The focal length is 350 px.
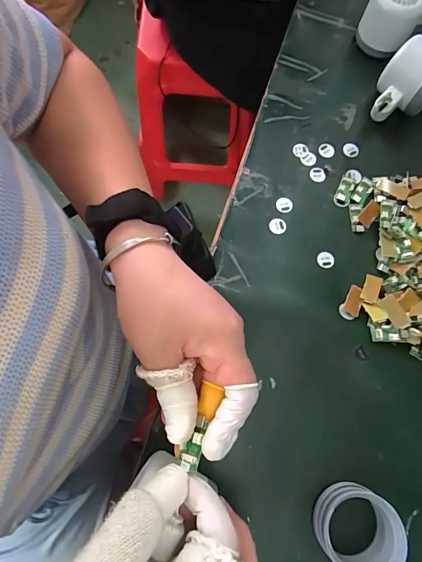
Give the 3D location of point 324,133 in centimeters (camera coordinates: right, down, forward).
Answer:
(12.8, -16.5, 40.0)

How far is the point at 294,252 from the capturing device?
0.35 meters

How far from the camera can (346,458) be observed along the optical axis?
28.8 cm

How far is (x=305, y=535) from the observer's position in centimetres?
27.1

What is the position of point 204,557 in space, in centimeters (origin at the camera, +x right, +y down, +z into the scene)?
(-0.3, 14.2, 17.2)

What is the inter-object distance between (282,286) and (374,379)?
117 mm

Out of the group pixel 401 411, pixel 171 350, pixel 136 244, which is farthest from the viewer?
pixel 401 411

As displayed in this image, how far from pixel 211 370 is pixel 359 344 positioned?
167 mm

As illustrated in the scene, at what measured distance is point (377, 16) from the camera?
435 mm

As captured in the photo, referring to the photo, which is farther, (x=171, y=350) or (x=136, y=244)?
(x=136, y=244)

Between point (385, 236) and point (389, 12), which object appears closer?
point (385, 236)

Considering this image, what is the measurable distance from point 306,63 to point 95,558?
1.658 ft

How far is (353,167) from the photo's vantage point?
1.277 ft

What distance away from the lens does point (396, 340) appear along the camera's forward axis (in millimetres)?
312

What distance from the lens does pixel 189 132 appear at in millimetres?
1451

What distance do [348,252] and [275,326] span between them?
0.368 ft

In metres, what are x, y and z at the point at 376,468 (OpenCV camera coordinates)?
(0.142, 0.160, 0.287)

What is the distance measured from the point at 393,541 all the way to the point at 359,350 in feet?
0.48

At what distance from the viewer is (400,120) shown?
1.355 feet

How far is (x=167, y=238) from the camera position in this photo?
24.0 centimetres

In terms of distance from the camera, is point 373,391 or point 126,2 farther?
point 126,2

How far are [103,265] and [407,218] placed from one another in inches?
11.91

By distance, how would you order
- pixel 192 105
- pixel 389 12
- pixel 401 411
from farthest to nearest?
pixel 192 105
pixel 389 12
pixel 401 411
